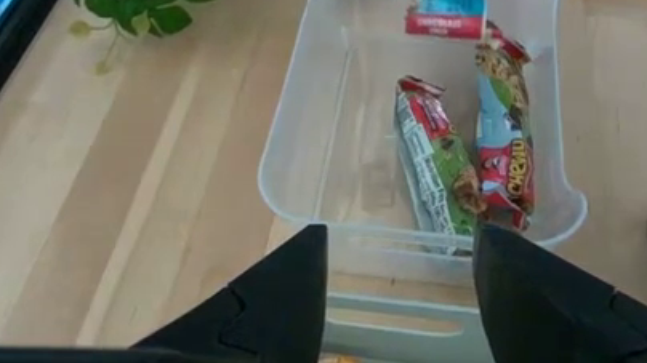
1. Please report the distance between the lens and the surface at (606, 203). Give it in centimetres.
28.7
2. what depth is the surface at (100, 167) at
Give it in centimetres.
34.9
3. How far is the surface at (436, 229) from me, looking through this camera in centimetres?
27.9
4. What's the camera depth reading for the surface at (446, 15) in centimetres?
24.7
